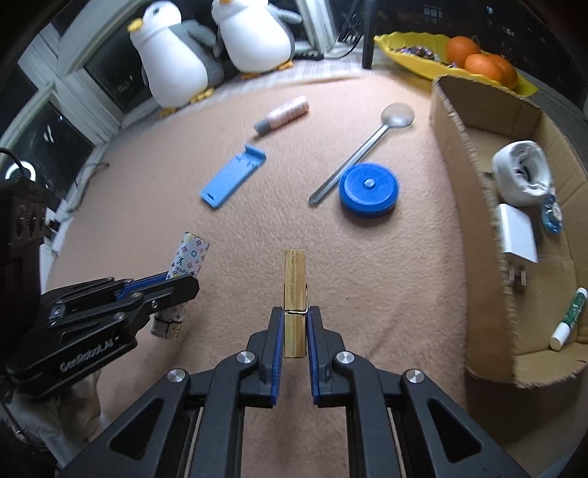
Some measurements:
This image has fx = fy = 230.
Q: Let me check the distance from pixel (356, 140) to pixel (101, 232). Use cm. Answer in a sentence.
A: Pixel (356, 140) and pixel (101, 232) sit about 41.5 cm from each other.
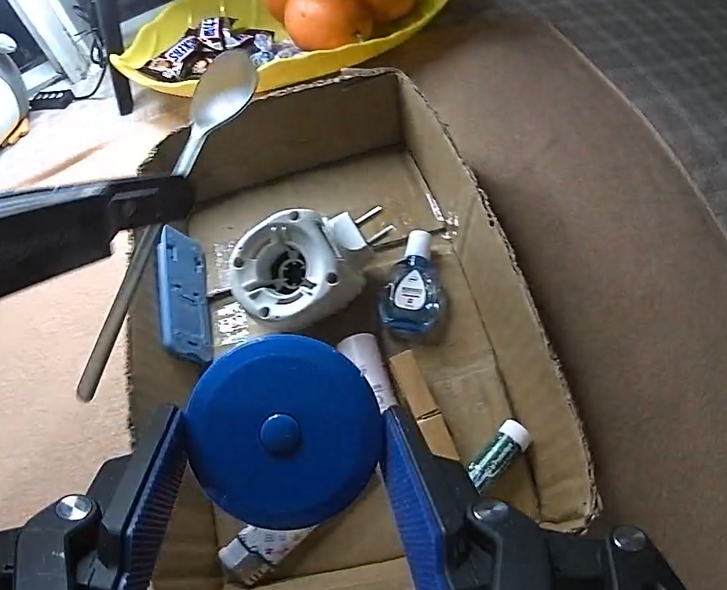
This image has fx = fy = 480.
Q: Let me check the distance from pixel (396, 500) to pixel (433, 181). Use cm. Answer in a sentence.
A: Pixel (396, 500) and pixel (433, 181) sit about 21.2 cm from each other.
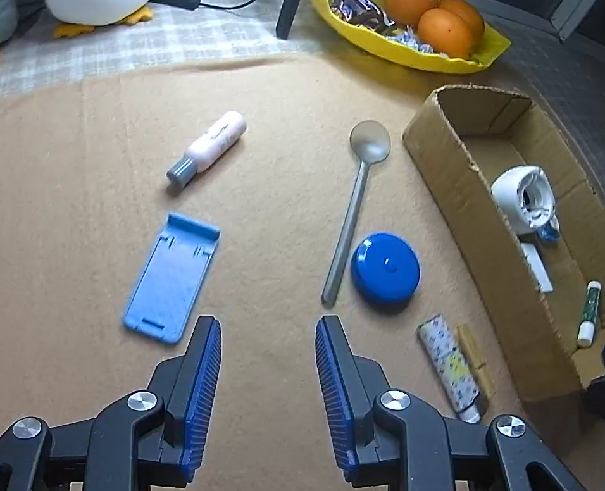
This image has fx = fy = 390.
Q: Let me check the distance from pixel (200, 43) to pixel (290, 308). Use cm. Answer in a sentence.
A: Pixel (200, 43) and pixel (290, 308) sit about 26.8 cm from each other.
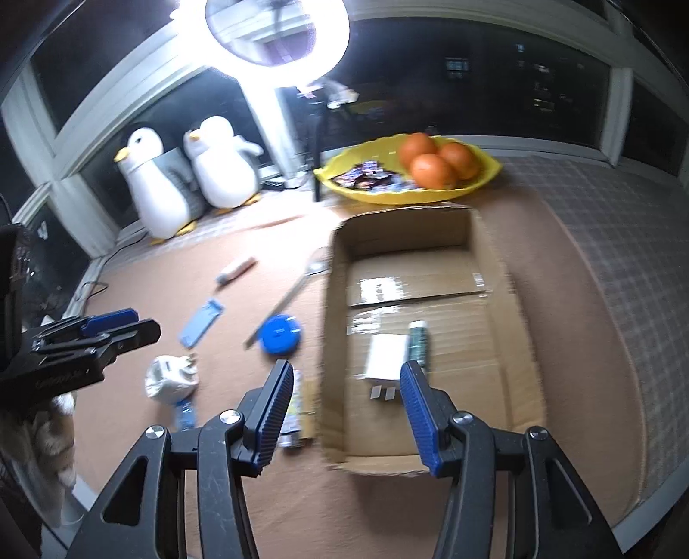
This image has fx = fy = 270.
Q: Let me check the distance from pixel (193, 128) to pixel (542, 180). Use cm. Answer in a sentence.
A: Pixel (193, 128) and pixel (542, 180) sit about 68.7 cm from each other.
